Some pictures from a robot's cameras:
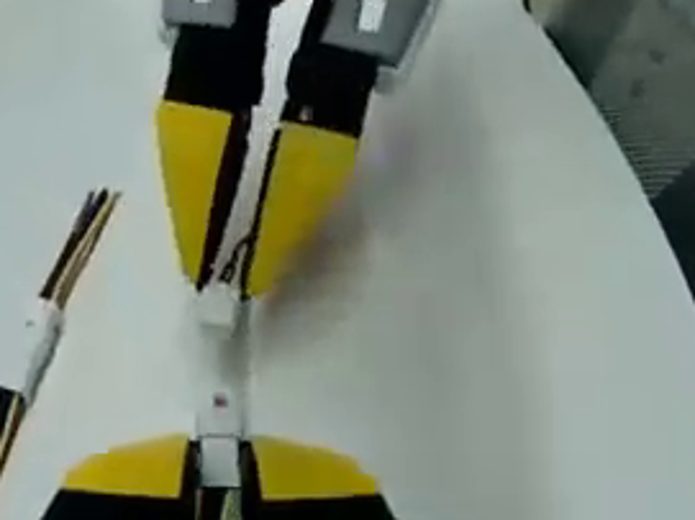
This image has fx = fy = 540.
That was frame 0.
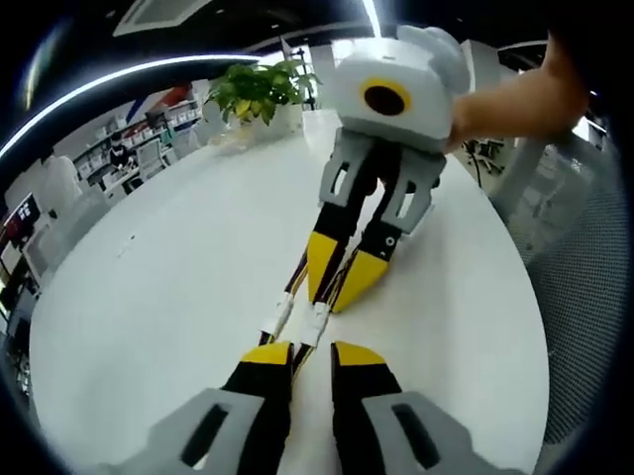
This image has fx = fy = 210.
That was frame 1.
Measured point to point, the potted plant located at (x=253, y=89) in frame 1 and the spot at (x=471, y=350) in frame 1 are 0.749 m apart.
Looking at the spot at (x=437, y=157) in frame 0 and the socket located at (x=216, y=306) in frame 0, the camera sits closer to the socket located at (x=216, y=306) in frame 0.
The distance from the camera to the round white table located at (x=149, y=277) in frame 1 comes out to 0.202 m.
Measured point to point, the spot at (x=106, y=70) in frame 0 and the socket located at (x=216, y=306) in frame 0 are 0.208 m apart.
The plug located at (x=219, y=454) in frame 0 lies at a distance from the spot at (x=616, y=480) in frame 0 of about 0.111 m.
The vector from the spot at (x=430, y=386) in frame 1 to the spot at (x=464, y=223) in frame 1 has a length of 0.185 m.
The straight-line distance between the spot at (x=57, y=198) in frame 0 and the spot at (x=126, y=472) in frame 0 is 0.157 m.
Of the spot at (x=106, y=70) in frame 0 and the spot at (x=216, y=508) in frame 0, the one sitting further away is the spot at (x=106, y=70) in frame 0.
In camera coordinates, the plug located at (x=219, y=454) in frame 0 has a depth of 0.123 m.
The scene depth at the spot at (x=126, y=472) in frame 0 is 0.090 m.
